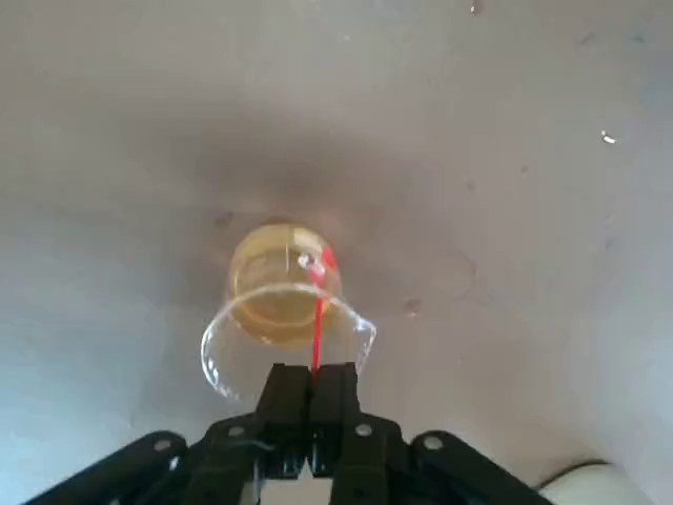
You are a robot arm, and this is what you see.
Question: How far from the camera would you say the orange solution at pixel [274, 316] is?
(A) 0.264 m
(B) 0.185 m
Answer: A

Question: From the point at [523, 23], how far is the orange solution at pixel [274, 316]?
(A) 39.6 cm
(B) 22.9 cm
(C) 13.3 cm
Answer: B

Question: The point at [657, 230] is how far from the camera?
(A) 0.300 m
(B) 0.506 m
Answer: A

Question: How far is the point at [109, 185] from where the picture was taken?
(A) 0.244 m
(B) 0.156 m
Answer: A

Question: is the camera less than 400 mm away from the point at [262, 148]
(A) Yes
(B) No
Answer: A

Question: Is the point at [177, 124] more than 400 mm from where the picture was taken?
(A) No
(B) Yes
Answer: A

